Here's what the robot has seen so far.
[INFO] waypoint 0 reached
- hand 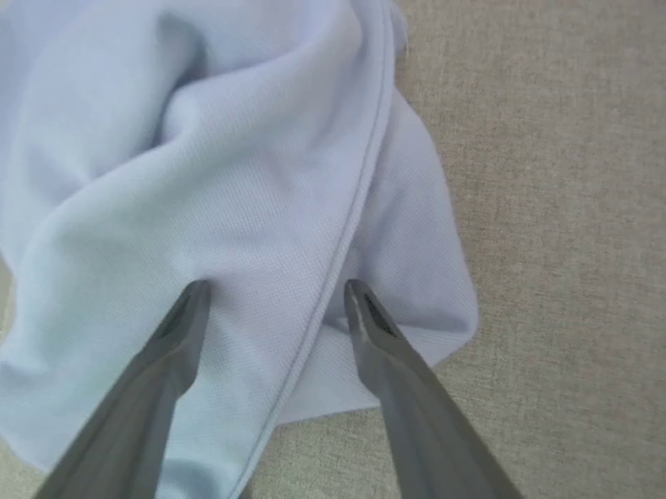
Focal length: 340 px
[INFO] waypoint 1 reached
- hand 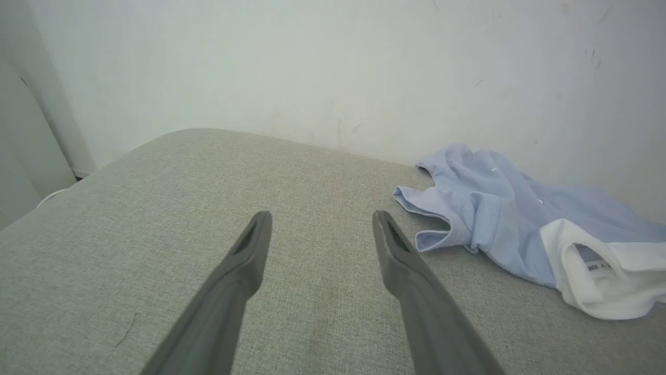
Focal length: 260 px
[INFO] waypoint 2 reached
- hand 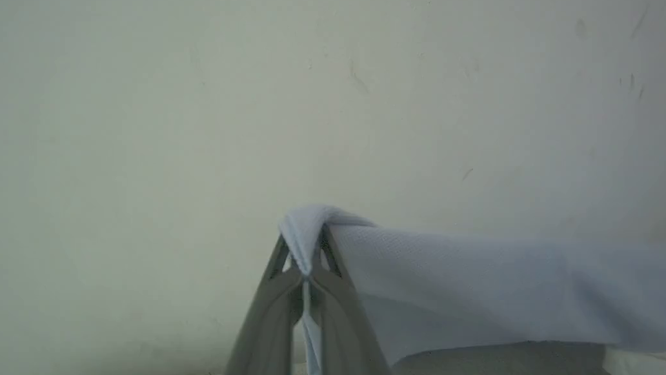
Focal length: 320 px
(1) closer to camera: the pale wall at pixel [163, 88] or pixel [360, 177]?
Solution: pale wall at pixel [163, 88]
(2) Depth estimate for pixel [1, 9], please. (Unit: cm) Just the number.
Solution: 21.1
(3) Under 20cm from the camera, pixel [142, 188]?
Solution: no
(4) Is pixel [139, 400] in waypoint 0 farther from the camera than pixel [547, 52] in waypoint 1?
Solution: no
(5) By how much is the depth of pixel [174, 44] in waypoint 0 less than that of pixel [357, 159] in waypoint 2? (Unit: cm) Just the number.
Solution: 21.3
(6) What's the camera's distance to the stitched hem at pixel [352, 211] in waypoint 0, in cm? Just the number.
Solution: 10.6
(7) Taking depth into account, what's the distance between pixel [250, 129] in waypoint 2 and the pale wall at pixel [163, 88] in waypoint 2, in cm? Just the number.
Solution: 7.9
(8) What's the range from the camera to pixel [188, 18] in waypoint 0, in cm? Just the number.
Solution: 9.4
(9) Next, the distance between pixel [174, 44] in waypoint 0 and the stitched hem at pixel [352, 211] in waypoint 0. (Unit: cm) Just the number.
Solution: 7.3
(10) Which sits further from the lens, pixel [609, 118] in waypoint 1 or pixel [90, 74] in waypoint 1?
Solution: pixel [90, 74] in waypoint 1
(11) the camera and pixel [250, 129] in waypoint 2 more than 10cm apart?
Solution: yes
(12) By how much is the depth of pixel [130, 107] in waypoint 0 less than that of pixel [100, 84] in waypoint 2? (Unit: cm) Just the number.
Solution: 15.3
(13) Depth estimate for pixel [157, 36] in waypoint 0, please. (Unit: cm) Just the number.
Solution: 8.9
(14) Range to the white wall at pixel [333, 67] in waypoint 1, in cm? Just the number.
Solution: 49.6
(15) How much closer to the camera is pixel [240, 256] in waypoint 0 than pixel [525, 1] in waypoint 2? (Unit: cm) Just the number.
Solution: 15.1
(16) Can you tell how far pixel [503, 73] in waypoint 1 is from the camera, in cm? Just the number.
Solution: 44.7
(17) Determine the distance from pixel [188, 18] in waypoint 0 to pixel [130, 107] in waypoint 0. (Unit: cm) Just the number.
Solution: 3.2
